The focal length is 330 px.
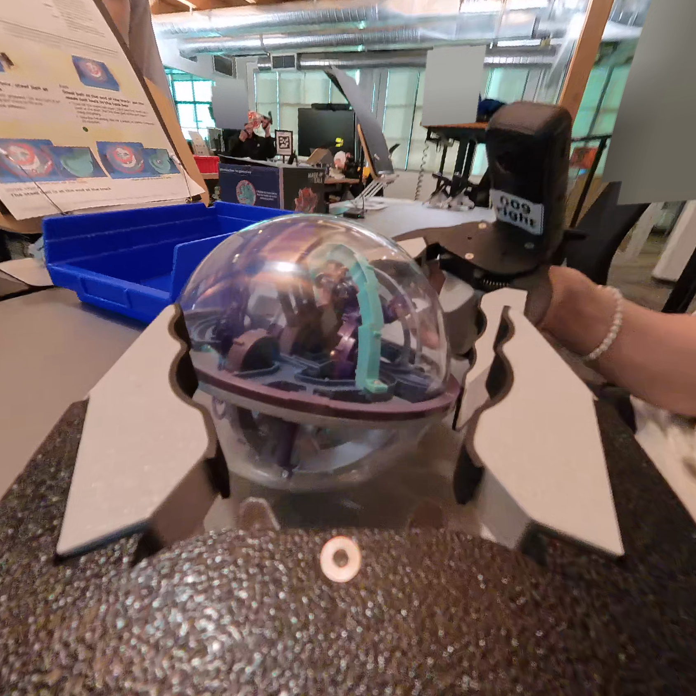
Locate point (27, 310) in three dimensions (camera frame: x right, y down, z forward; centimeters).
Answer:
(-38.6, -4.7, 39.2)

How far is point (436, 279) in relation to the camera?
0.264m

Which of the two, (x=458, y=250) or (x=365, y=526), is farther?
(x=458, y=250)

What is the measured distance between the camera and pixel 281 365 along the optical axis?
12.9 centimetres

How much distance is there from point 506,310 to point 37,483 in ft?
0.454

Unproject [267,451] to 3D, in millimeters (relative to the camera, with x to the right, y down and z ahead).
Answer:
(-34, 42, 141)

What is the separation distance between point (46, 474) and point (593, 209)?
1754 millimetres

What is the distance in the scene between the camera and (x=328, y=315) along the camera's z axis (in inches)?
5.25

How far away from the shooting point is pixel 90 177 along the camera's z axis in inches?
17.13

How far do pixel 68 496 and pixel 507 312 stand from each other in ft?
0.428

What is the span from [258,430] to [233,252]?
78 millimetres

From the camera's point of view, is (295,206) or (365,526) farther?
(295,206)

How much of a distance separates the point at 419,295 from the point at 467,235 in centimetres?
12.8

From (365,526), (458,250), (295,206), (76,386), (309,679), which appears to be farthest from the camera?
(295,206)

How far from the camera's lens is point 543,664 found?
43 mm

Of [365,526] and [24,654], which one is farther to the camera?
[365,526]

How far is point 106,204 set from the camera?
441 mm

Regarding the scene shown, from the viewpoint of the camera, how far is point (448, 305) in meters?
0.255

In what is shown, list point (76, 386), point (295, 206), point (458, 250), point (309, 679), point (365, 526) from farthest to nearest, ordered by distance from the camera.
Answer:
1. point (295, 206)
2. point (76, 386)
3. point (458, 250)
4. point (365, 526)
5. point (309, 679)

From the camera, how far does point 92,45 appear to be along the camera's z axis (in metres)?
0.467

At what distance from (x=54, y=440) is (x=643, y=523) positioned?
0.117 metres

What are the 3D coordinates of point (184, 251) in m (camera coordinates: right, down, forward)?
(-0.159, -0.095, 0.314)

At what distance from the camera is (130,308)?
0.358 meters
